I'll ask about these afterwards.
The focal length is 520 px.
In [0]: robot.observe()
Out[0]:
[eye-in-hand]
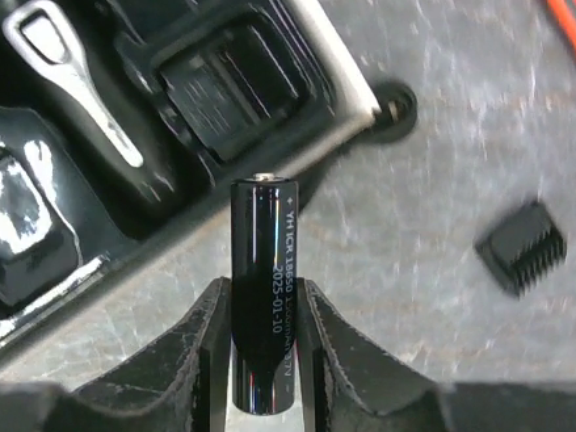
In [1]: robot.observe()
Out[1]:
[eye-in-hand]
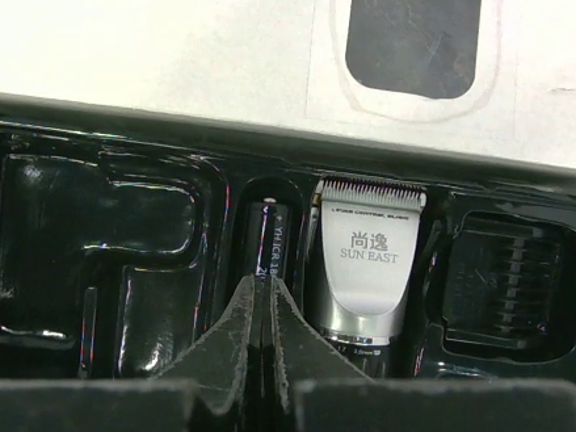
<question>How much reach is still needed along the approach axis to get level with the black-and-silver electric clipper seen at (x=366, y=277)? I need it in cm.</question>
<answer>2.5 cm</answer>
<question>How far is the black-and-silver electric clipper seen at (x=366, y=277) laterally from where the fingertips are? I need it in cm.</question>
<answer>right by 3.8 cm</answer>
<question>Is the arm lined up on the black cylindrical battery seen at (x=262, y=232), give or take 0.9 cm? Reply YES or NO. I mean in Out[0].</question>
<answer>NO</answer>
